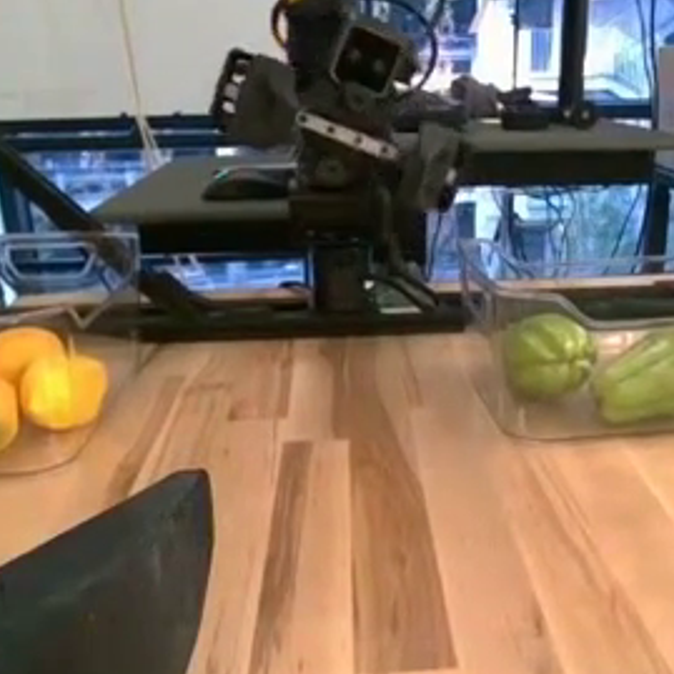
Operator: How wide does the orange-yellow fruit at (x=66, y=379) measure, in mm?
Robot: Approximately 55 mm.
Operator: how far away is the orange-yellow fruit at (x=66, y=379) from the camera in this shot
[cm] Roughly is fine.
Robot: Close to 55 cm.
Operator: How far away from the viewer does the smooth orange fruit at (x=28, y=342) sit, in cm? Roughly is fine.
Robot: Somewhere near 56 cm.
